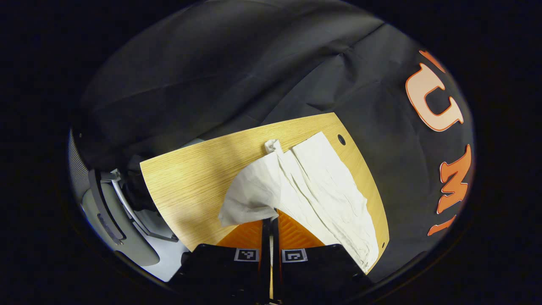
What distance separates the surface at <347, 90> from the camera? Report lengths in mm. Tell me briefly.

I'd say 485mm.

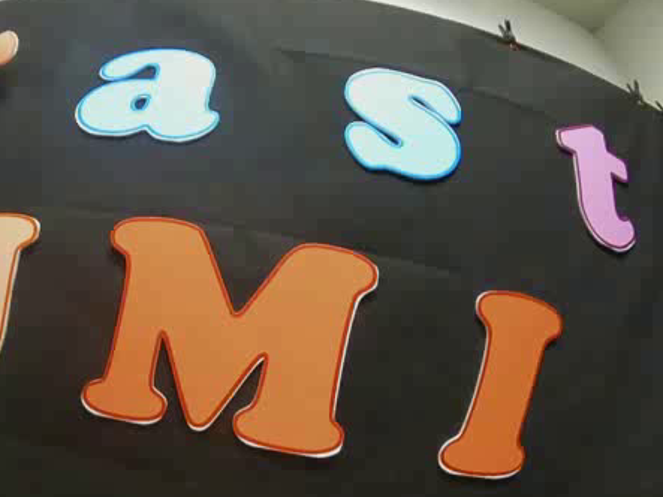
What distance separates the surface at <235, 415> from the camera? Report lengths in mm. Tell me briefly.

I'd say 544mm.

